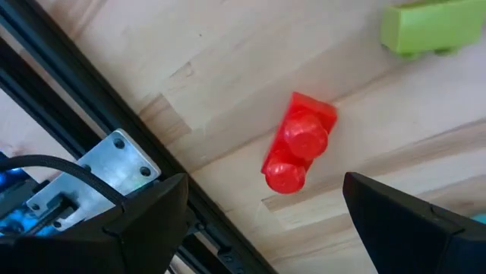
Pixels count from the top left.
* **the red block at x=299, y=144 relative to gripper (centimeters; use signs: + is left and down and forward):** (-2, 0, 4)
* **range to the green block at x=433, y=25 from gripper tips (centimeters):** 10
